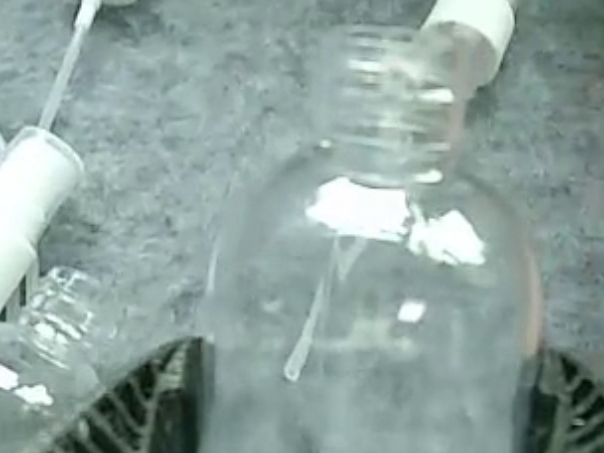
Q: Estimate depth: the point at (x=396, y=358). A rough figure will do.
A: Approximately 11 cm
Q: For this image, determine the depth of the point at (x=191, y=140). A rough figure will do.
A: Approximately 23 cm
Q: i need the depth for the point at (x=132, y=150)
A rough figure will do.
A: Approximately 23 cm
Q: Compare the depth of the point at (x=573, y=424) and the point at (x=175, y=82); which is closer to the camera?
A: The point at (x=573, y=424)
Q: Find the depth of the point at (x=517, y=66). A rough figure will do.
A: Approximately 25 cm
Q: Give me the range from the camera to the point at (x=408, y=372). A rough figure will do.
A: Approximately 11 cm
